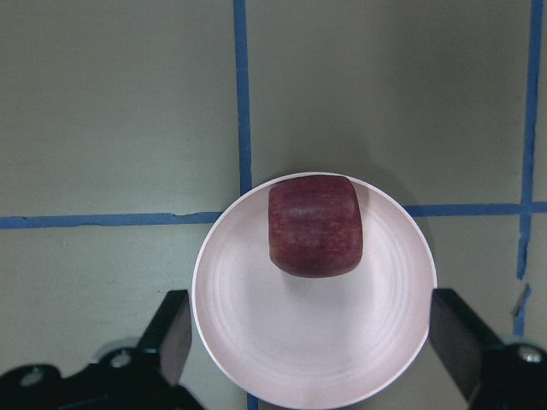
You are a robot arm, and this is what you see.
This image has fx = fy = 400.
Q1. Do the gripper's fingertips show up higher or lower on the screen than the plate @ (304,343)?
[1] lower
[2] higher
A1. 2

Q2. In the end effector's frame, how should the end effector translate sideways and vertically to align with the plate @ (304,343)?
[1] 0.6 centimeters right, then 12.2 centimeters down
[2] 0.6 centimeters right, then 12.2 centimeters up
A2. 1

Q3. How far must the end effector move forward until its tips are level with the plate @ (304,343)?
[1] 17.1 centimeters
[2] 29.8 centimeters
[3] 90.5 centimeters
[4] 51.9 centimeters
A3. 1

